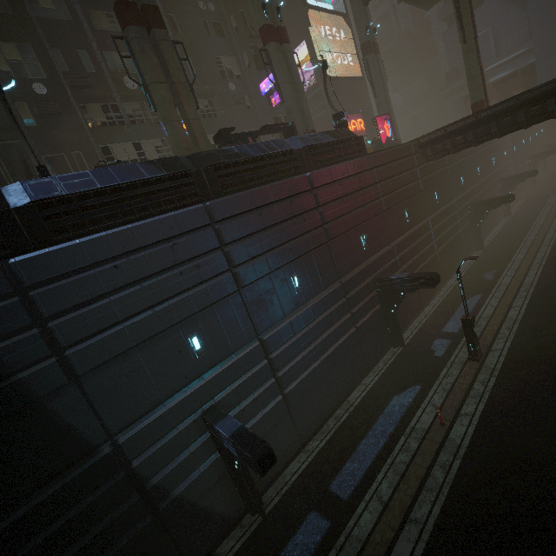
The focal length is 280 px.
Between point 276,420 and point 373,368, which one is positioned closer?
point 276,420

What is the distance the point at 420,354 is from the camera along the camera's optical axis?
1659cm

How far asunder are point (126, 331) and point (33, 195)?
4.76m

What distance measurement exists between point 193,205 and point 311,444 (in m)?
12.0

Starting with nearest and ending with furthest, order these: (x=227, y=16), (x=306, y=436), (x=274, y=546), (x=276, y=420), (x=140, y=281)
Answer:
(x=140, y=281), (x=274, y=546), (x=276, y=420), (x=306, y=436), (x=227, y=16)

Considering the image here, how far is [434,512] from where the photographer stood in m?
9.05

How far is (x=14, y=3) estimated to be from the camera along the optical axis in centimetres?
1587

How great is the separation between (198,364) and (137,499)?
4.34m

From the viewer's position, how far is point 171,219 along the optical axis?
974 cm

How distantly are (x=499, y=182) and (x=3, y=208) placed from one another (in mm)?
45048

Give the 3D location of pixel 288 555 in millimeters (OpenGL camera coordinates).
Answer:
(365, -9329, -9344)

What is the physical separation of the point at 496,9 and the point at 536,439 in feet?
161

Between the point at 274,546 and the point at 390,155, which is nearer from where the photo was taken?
the point at 274,546

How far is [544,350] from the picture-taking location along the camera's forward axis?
13609mm

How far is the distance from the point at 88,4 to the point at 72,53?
14.2 feet

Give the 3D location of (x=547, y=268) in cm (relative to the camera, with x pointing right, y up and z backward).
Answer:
(1998, 74, -2059)

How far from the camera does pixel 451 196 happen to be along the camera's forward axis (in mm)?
25703

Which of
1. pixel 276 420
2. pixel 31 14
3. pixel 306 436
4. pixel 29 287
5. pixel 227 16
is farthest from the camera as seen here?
pixel 227 16

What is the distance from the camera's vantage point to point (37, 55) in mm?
16406

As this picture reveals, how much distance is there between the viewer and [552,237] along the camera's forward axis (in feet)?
82.6

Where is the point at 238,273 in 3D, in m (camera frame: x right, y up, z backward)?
(-1.61, 0.19, -11.30)

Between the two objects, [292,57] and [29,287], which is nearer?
[29,287]

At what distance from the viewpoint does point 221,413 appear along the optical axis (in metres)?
9.62
